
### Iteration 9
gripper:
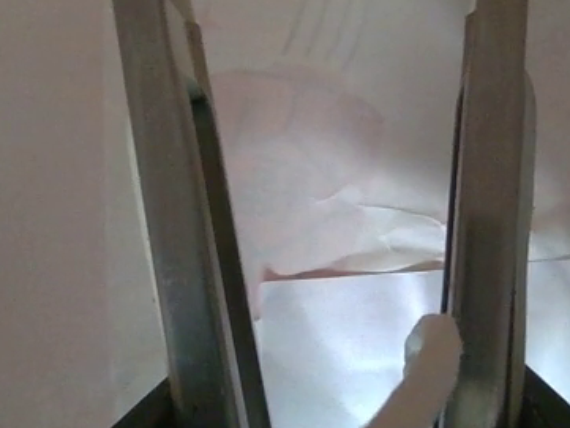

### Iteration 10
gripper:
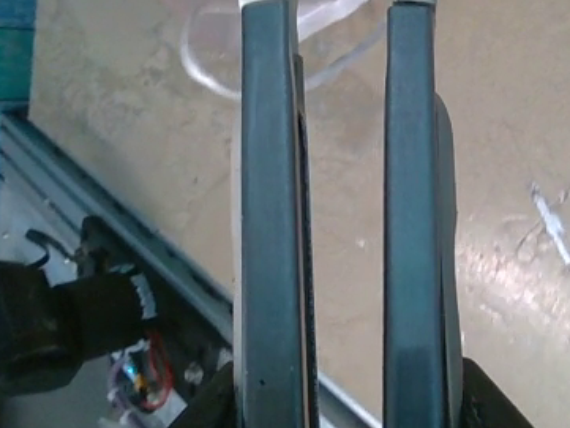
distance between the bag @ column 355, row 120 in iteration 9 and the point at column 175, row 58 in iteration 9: 99mm.
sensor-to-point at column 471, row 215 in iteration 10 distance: 288mm.
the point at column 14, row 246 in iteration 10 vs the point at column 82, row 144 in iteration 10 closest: The point at column 82, row 144 in iteration 10.
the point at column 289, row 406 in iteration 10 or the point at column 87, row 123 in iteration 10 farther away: The point at column 87, row 123 in iteration 10.
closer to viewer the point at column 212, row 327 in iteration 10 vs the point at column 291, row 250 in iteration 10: The point at column 291, row 250 in iteration 10.
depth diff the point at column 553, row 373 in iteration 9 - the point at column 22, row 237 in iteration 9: -68mm.
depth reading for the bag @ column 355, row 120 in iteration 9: 177mm.
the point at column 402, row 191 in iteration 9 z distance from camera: 176mm.
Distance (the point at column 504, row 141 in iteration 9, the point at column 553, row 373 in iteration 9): 114mm.
